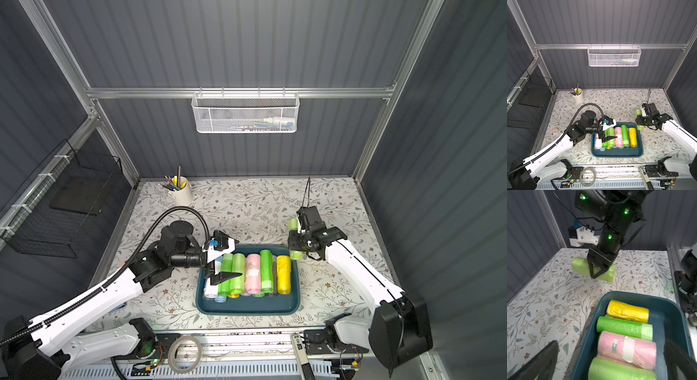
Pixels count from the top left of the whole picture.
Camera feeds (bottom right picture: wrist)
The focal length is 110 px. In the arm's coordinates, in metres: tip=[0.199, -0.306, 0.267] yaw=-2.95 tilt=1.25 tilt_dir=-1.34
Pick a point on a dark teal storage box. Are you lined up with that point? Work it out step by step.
Dark teal storage box: pixel (668, 301)
Spot straight below the gripper: (621, 373)
Error right in the image ≈ 0.155 m
Error up in the image ≈ 0.160 m
Image right, in the arm's axes = (cos(yaw), sin(yaw)) = (cos(-2.95), sin(-2.95)) = (-0.982, -0.190)
Image up, in the arm's axes = (-sin(yaw), cos(yaw)) = (0.190, -0.982)
Move = error right × image right + error up × image up = 0.155 × (-0.982, -0.190) + 0.160 × (0.190, -0.982) = (-0.122, -0.187) m
Goal = tip + move = (0.199, -0.306) + (-0.122, -0.187) = (0.077, -0.493) m
Distance to move = √((-0.122)² + (-0.187)²) = 0.223 m
Lined up (within 0.02 m)? 0.223 ≥ 0.02, so no
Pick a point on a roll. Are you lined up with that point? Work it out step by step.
Roll: pixel (579, 264)
Spot straight below the gripper: (621, 373)
Error right in the image ≈ -0.107 m
Error up in the image ≈ 0.243 m
Image right, in the arm's axes = (cos(yaw), sin(yaw)) = (cos(-2.95), sin(-2.95)) = (-0.982, -0.190)
Image up, in the arm's axes = (-sin(yaw), cos(yaw)) = (0.190, -0.982)
Move = error right × image right + error up × image up = -0.107 × (-0.982, -0.190) + 0.243 × (0.190, -0.982) = (0.151, -0.218) m
Goal = tip + move = (0.199, -0.306) + (0.151, -0.218) = (0.350, -0.524) m
Distance to move = √(0.151² + (-0.218)²) = 0.265 m
Lined up (within 0.02 m)? 0.265 ≥ 0.02, so no
